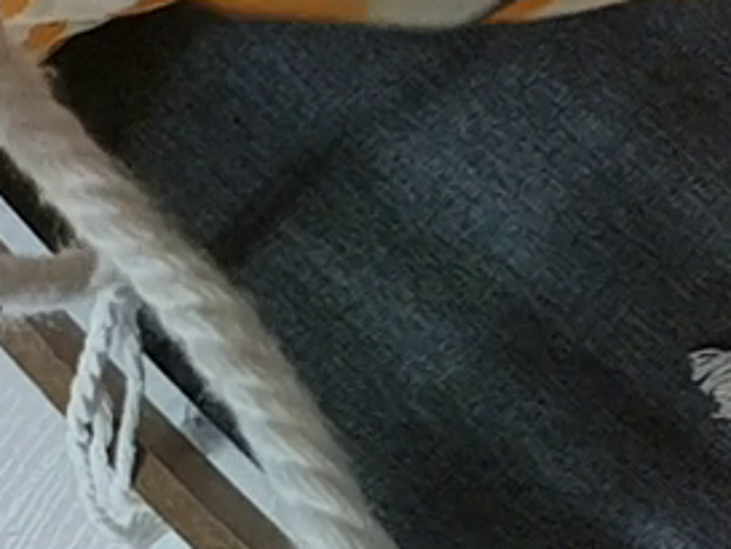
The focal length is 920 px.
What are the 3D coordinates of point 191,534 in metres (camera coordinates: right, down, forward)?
(-0.039, 0.057, 0.197)

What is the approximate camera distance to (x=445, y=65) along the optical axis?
0.820ft

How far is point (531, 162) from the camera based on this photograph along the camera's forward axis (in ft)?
0.801

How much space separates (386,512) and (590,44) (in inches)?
5.50

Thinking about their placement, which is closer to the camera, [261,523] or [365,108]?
[261,523]

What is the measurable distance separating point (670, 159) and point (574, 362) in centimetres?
6.2

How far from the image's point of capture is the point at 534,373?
9.14 inches

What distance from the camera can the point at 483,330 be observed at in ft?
0.775

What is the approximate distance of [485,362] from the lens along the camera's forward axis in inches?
9.21

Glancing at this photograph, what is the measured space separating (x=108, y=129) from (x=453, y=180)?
3.85 inches

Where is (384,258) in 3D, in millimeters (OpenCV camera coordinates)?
(5, -4, 243)

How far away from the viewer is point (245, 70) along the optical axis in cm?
25.7

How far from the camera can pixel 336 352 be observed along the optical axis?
236 mm

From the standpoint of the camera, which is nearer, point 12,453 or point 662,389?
point 662,389

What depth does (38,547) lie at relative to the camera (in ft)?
0.973

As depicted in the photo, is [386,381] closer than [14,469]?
Yes

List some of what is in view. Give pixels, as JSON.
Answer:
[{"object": "cream cord tie", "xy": [311, 478]}]

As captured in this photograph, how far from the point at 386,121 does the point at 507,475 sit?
0.329 feet
